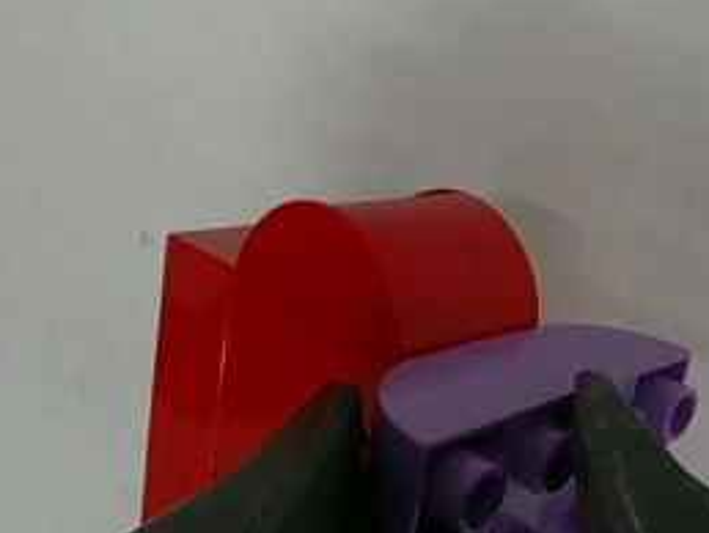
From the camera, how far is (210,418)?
187 mm

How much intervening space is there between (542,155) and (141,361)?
0.394ft

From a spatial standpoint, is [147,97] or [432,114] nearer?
[432,114]

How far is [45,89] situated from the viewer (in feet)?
0.962

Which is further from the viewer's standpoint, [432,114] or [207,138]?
[207,138]

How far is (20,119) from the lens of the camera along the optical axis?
0.299 meters

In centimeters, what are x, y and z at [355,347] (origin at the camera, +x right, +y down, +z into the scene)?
(0.1, 1.2, 15.9)

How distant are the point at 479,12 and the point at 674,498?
15.2cm

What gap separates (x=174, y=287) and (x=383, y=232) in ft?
0.157

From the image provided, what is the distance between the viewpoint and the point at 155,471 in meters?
0.200

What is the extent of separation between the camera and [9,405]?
31.0cm

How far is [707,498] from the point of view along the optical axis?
0.312 ft

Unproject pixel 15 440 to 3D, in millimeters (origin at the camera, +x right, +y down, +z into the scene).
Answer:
(-91, 47, 310)

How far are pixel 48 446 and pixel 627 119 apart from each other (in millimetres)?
181

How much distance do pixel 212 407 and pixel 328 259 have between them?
39mm

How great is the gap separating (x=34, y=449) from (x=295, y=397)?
160 mm

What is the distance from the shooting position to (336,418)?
132 mm

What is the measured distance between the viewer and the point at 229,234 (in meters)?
0.193

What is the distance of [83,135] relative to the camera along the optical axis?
0.944 ft

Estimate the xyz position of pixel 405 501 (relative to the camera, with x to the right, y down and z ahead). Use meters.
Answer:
(0.006, 0.029, 0.133)
